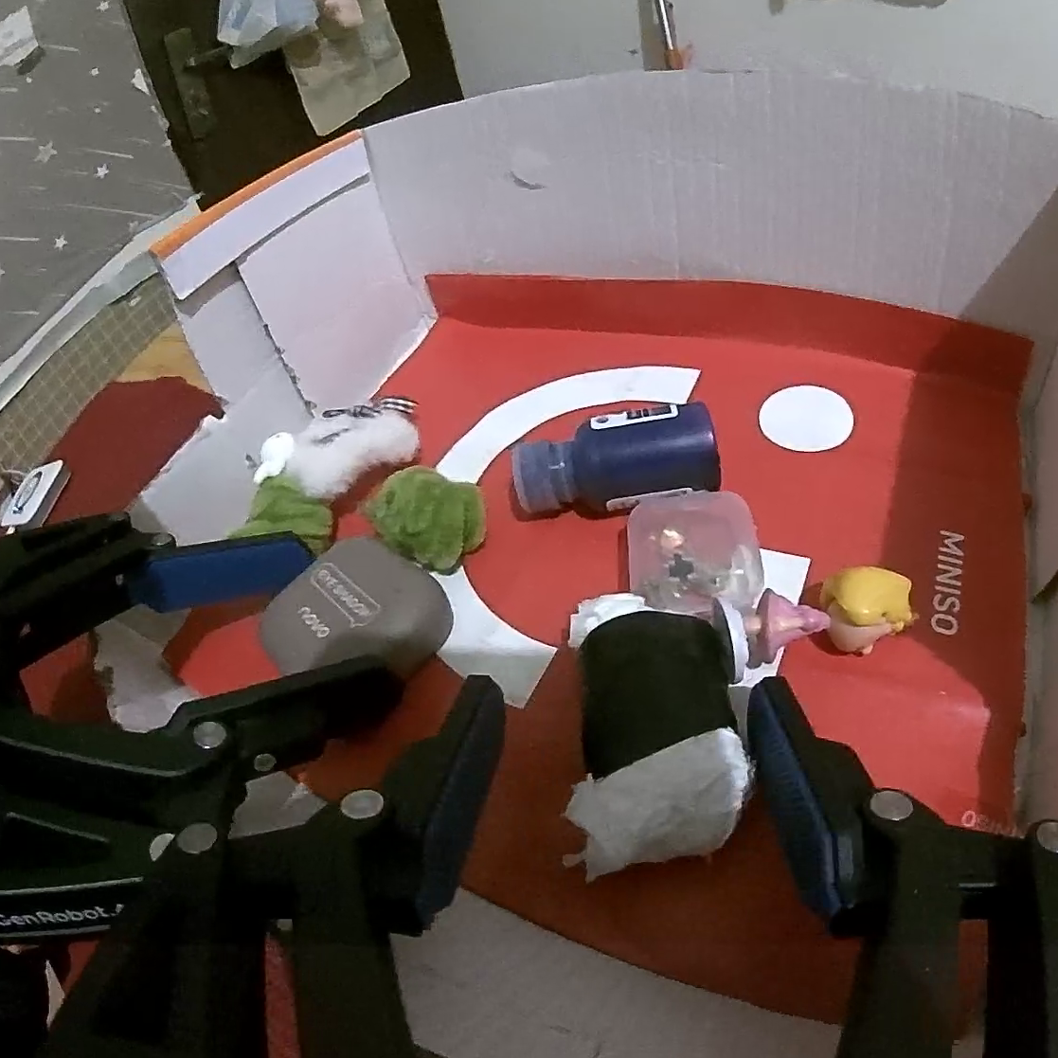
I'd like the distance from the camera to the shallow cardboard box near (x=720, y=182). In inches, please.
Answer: Approx. 6 inches.
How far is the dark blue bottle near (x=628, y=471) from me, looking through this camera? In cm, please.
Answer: Approx. 16 centimeters.
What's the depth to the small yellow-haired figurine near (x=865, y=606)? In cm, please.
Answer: Approx. 12 centimeters.
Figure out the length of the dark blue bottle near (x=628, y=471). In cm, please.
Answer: Approx. 6 centimeters.
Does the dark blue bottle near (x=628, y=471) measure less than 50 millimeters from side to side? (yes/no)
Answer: Yes.
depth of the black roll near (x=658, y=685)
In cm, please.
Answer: Approx. 11 centimeters.
